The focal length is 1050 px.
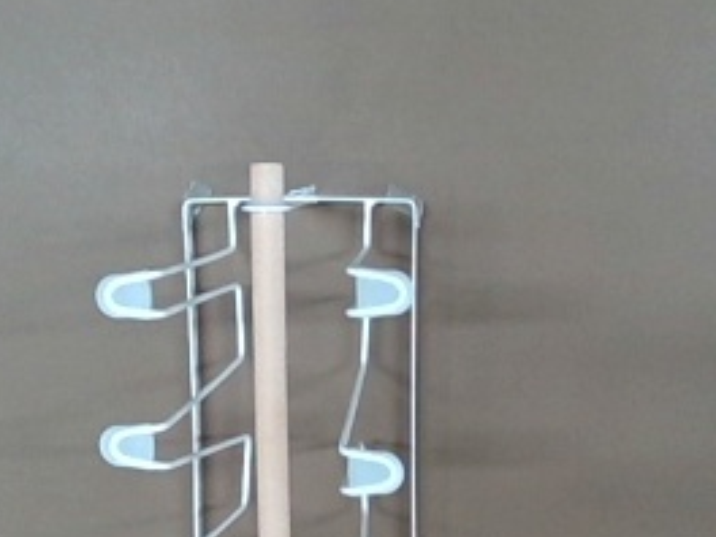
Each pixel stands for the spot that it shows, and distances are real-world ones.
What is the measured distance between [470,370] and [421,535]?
10.4cm

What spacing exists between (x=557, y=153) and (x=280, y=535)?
279mm

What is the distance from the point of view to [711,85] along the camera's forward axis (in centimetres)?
59.3

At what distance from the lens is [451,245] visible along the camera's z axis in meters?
0.60

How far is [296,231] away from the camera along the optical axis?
1.996 ft

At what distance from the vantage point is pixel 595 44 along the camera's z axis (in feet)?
1.95

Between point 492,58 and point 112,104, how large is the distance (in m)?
0.21

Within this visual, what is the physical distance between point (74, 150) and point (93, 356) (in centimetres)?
11.8

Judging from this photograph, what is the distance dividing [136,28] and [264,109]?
0.08 metres

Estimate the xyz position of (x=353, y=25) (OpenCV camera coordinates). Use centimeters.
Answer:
(-0.2, -13.2, 60.0)

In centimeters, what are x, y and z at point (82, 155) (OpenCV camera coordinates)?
(-15.6, -6.3, 61.1)

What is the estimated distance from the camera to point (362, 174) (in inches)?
23.80

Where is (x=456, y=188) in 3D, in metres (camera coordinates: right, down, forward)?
(0.056, -0.044, 0.602)

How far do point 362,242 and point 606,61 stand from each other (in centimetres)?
16.8

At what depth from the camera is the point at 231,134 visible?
1.990 feet

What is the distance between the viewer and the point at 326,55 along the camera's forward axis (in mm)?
602

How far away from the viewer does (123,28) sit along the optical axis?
0.61m

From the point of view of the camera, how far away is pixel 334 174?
23.83 inches
